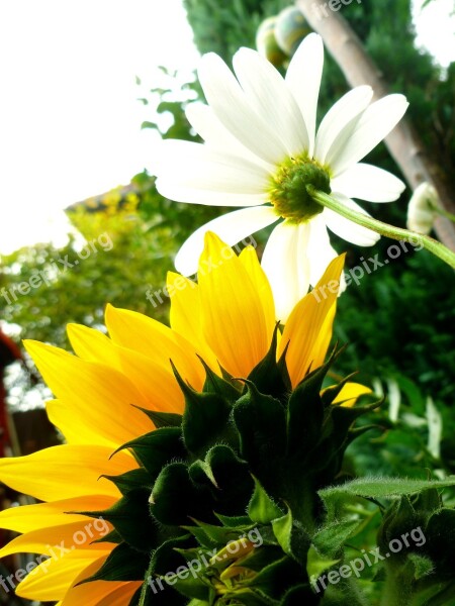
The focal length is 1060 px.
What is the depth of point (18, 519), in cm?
25.5
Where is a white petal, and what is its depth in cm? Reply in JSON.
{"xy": [307, 81], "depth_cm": 27.1}
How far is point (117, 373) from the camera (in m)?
0.258
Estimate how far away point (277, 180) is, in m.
0.286
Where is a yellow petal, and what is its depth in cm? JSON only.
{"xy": [232, 309], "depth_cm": 25.5}
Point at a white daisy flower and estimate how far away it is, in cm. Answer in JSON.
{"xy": [279, 163], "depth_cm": 28.2}
